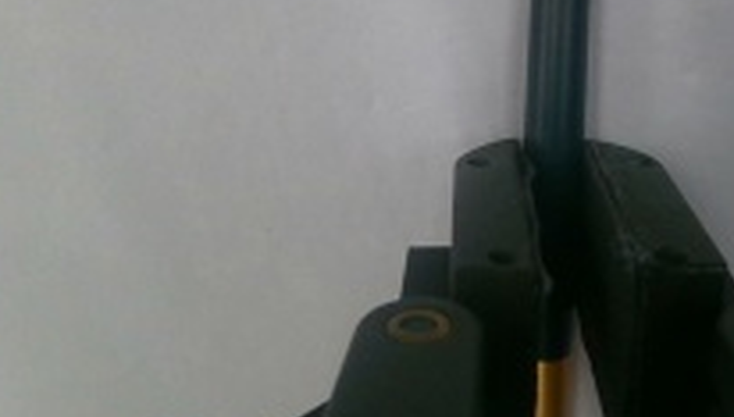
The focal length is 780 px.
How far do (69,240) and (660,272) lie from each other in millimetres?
99

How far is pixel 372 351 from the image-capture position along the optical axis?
2.72 inches

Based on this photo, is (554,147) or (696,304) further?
(554,147)

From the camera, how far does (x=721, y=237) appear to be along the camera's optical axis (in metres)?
0.10

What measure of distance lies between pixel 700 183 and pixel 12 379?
4.86 inches

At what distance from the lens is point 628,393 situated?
0.244ft

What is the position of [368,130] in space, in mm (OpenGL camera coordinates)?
(1, 11, -113)

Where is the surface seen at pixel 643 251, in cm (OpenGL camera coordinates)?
(2.7, -0.4, -7.2)

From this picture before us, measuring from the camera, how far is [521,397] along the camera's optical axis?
7.6 centimetres

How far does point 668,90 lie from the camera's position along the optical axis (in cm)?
9.9

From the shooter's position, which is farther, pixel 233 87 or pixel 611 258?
pixel 233 87

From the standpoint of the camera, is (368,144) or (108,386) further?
(108,386)

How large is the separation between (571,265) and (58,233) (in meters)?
0.09

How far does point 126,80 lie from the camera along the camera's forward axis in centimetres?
12.0

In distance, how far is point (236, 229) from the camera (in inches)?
4.92

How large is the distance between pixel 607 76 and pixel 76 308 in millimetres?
96

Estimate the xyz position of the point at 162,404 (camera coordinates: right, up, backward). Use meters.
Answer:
(-0.035, -0.034, -0.142)

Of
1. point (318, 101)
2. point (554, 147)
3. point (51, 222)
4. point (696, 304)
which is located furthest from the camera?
point (51, 222)

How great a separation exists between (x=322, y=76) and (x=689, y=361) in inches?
2.51

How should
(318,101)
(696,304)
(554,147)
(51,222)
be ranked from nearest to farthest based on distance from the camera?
(696,304) → (554,147) → (318,101) → (51,222)

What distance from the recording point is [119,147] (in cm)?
12.5

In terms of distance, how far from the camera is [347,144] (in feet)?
0.38

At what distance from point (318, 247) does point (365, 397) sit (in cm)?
6.0
